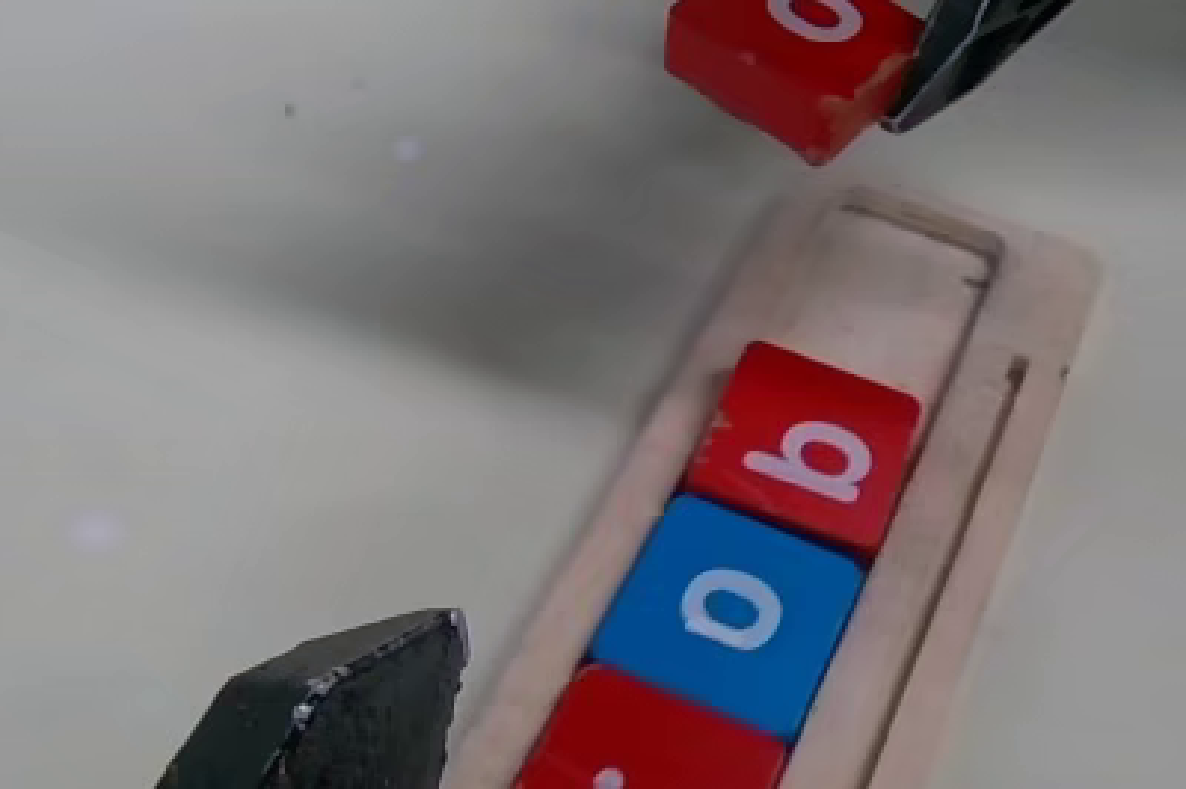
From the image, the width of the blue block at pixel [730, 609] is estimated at 3.1 centimeters.
